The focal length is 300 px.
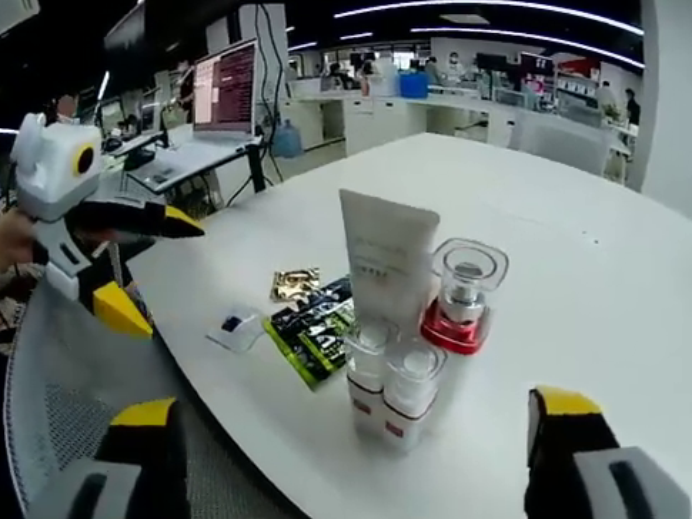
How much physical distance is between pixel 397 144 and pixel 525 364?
87.3 centimetres

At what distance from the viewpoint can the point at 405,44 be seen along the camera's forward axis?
460.3 centimetres

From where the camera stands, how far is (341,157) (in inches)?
129.89

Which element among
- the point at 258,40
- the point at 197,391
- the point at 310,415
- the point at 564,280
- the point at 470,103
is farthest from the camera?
the point at 470,103

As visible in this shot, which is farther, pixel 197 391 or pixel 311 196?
pixel 311 196

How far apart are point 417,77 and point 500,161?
2.261 m

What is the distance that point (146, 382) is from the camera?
270 millimetres

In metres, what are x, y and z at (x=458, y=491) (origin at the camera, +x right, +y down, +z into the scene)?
(0.085, 0.178, 0.167)

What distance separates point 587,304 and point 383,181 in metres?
0.505

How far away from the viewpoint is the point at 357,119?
9.423ft

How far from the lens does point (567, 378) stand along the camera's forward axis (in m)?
0.229

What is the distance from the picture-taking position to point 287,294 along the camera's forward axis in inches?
15.01

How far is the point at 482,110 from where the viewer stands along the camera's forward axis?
1.992 m

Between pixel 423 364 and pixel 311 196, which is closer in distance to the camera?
pixel 423 364

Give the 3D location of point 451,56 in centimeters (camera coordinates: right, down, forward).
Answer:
(194.5, -383.6, 444.4)

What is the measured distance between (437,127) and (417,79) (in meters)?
0.664

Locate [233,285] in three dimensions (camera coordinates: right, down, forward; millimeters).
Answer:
(-160, 37, 404)

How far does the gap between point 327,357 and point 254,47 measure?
60.6cm

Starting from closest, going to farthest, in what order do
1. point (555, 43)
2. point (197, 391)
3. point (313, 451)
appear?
1. point (313, 451)
2. point (197, 391)
3. point (555, 43)

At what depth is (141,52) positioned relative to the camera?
3.190 meters

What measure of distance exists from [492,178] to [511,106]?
8.927 feet

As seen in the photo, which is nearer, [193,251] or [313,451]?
[313,451]

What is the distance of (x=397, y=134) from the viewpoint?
8.673ft
